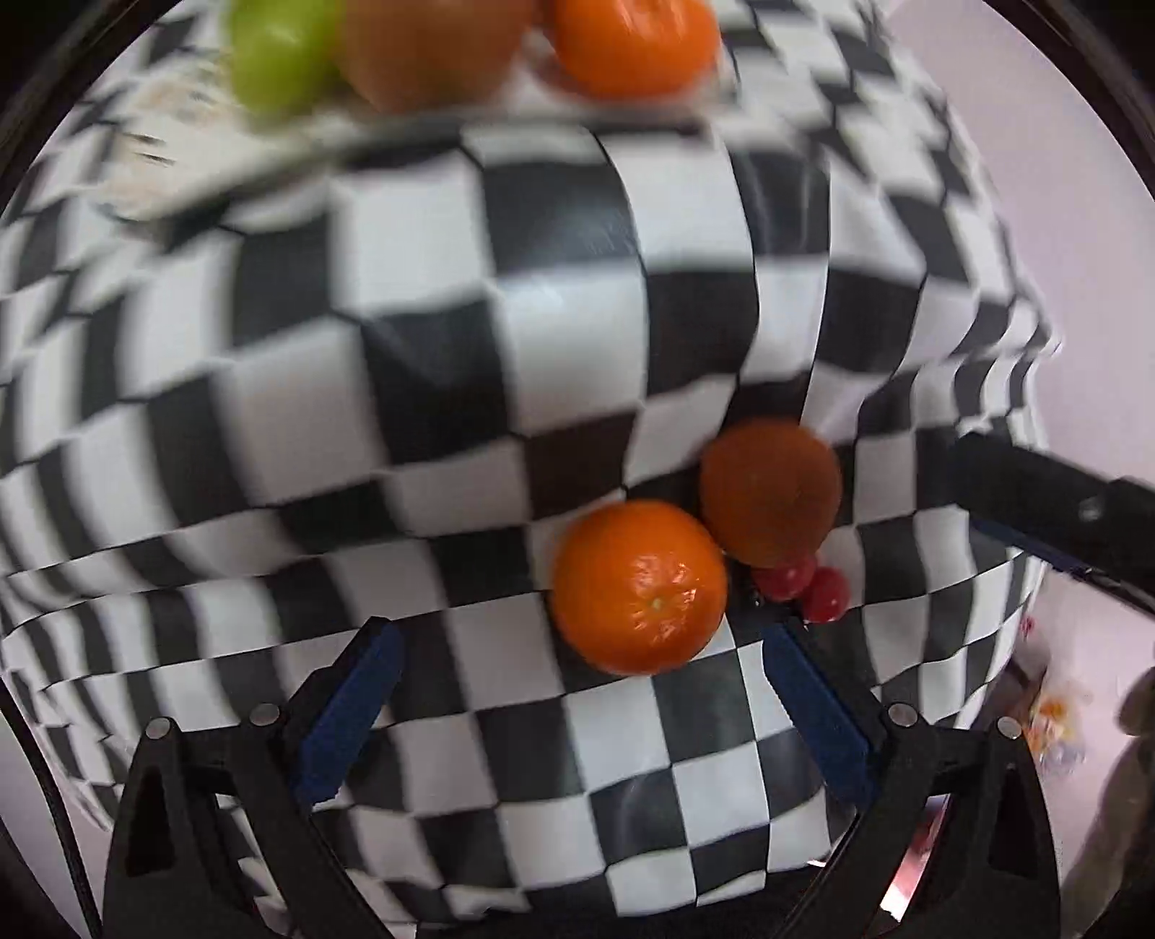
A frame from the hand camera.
which way does the black-and-white checkered cloth seen at (359, 396) need to move to get to the orange seen at (639, 575)? left or right? Answer: right
To head to the black-and-white checkered cloth seen at (359, 396), should the orange seen at (639, 575) move down or up in the image? Answer: up
Compared with 1 inch, is the orange seen at (639, 575) narrower? (Y/N) Answer: N.
